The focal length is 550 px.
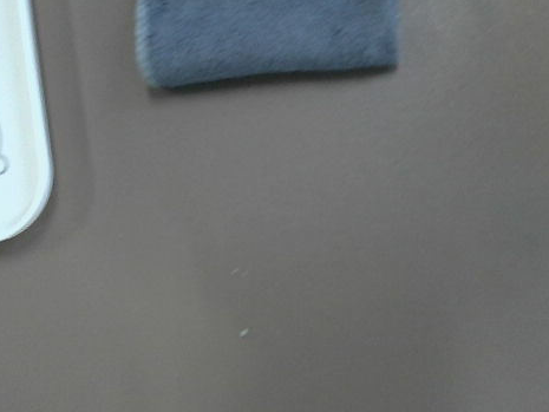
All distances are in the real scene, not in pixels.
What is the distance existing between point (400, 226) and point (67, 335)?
0.567 ft

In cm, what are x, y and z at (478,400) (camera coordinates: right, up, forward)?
(8.7, -8.3, 23.8)

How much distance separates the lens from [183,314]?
0.868 feet

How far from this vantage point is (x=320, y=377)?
0.823 feet

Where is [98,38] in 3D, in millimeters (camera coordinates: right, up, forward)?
(-92, 88, 282)

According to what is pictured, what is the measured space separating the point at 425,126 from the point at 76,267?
18.4 centimetres

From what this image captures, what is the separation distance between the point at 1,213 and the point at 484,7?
258 millimetres

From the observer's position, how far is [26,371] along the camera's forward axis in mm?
277

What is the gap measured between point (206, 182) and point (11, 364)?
0.455ft

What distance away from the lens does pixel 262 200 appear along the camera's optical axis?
26.1 centimetres

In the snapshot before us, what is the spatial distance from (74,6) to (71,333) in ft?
0.561

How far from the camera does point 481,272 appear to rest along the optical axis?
0.241 m

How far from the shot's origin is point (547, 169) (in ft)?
0.785

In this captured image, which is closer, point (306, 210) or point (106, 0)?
point (306, 210)

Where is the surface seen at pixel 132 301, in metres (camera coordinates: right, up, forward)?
(-0.070, -0.047, 0.269)

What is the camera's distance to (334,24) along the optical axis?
248 millimetres

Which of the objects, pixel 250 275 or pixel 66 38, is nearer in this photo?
pixel 250 275

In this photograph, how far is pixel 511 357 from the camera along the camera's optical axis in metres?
0.237

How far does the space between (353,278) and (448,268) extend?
41mm

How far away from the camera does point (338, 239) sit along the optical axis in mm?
254
